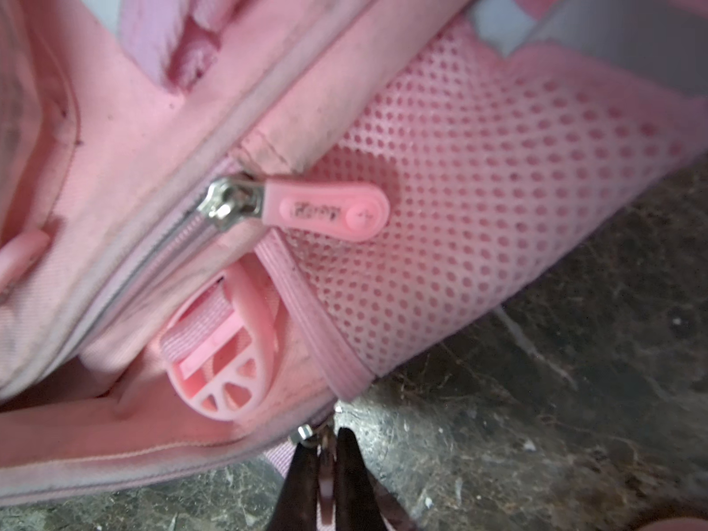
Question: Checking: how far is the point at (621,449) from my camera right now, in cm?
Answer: 12 cm

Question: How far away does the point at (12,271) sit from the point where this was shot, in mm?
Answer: 67 mm

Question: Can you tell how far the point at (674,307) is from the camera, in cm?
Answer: 11 cm

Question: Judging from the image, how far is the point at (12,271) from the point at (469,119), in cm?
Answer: 12 cm

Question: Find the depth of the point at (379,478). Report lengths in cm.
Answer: 13 cm

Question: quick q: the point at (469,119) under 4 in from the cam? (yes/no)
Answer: yes

